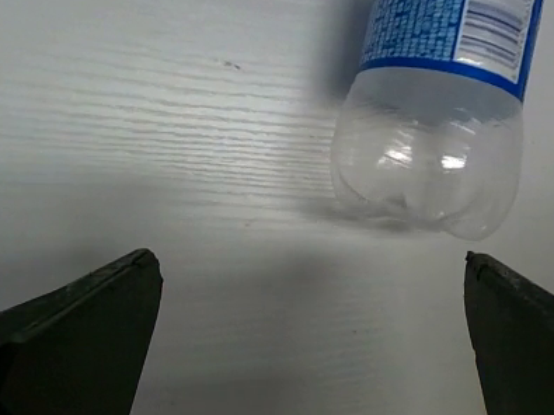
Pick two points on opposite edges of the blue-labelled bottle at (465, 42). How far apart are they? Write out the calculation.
Physical size: about 5.0 cm
Opposite edges: (370, 25), (531, 55)
Size in pixels = sqrt((531 - 370)^2 + (55 - 25)^2) = 164 px
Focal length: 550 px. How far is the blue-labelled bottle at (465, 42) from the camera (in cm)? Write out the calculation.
Depth = focal length * physical size / size in pixels = 550 * 5.0 / 164 = 16.8 cm
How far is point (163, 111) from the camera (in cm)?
18.8
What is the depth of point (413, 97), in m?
0.16
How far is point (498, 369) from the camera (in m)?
0.12
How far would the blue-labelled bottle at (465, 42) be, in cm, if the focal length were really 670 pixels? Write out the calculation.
Depth = focal length * physical size / size in pixels = 670 * 5.0 / 164 = 20.4 cm
